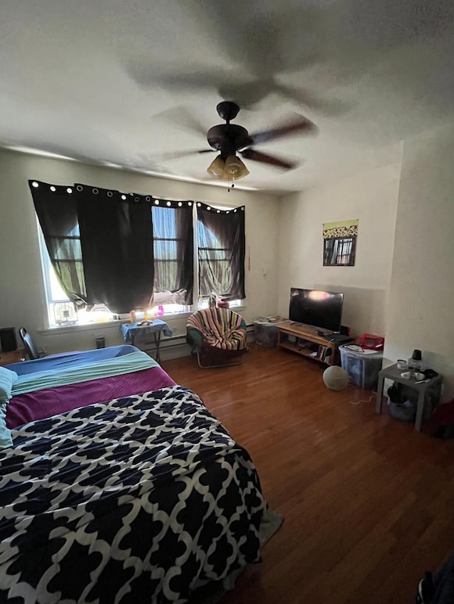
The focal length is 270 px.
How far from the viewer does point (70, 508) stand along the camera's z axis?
97cm

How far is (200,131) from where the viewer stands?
2384mm

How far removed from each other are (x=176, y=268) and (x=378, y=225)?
9.04 feet

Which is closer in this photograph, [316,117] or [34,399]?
[34,399]

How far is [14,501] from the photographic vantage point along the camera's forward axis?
3.38 feet

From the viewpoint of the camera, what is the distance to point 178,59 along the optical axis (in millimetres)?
1532

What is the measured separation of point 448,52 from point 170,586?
2.87 metres

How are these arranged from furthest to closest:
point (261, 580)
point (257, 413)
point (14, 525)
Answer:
point (257, 413), point (261, 580), point (14, 525)

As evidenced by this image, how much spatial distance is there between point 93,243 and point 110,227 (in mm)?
295

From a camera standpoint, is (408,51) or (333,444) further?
(333,444)

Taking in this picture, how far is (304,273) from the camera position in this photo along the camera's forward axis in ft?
14.6

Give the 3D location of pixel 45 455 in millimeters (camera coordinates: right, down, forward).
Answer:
(-865, 738, 1275)

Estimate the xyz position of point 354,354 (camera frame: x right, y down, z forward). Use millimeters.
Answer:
(1495, 612, 3071)

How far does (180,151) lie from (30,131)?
4.30ft

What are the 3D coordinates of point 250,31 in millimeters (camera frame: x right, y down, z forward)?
(121, -1343, 1355)

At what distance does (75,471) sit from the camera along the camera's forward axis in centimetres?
117

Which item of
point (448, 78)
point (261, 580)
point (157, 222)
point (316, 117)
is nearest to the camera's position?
point (261, 580)

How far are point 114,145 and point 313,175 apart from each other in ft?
8.00

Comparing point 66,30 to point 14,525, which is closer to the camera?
point 14,525

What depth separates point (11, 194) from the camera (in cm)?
291

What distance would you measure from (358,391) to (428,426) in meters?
0.74

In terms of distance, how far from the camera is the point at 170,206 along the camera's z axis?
3773 millimetres

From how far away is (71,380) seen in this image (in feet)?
6.68
